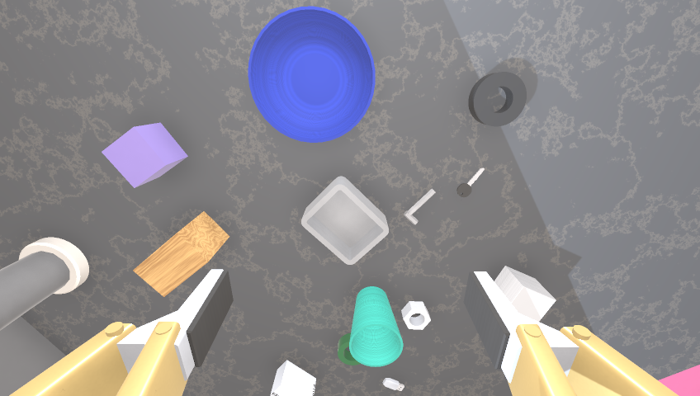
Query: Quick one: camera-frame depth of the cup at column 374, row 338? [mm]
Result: 463 mm
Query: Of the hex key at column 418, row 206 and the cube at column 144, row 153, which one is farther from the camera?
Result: The hex key
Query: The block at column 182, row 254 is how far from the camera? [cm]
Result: 39.7 cm
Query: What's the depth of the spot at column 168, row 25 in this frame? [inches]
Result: 15.0 in
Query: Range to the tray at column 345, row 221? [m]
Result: 0.459 m
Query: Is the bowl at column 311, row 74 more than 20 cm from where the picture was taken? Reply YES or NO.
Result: YES
